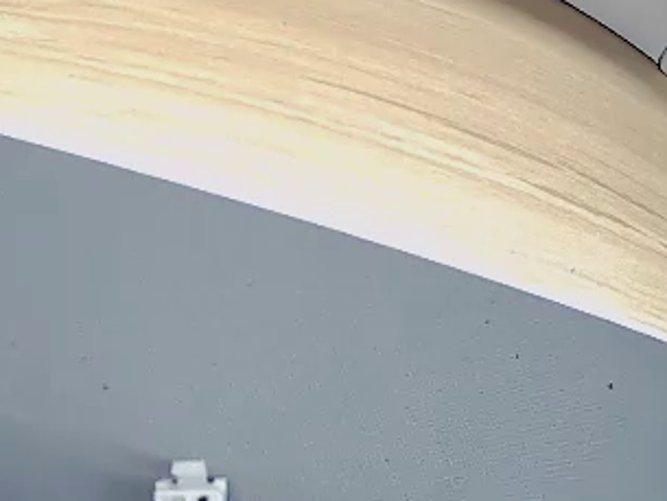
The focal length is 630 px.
[request] Who is nearer to the camera, the point at [370, 154] or the point at [171, 383]?
A) the point at [370, 154] B) the point at [171, 383]
[reply] B
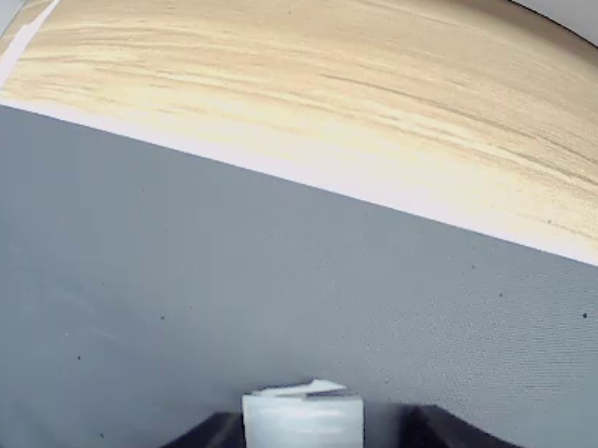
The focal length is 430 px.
[request] Who is nearer to the camera, the point at [106, 107] or the terminal near [304, 442]?
A) the terminal near [304, 442] B) the point at [106, 107]
[reply] A
